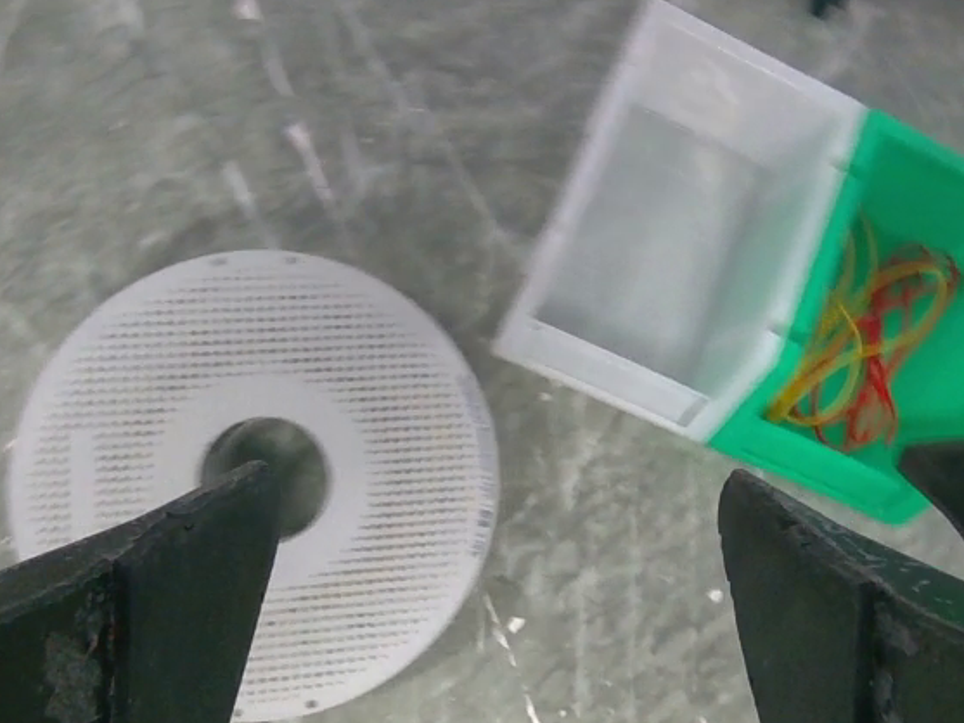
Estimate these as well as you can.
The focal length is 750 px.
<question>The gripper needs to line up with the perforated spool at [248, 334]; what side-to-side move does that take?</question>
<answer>Just about 11.6 cm left.</answer>
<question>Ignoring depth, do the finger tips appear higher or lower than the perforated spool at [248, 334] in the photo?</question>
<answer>In the photo, the finger tips appear lower than the perforated spool at [248, 334].</answer>
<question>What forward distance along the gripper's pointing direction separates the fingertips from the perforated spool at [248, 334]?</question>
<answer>13.8 cm more.</answer>
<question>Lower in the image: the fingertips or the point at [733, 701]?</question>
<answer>In the image, the point at [733, 701] appears lower than the fingertips.</answer>
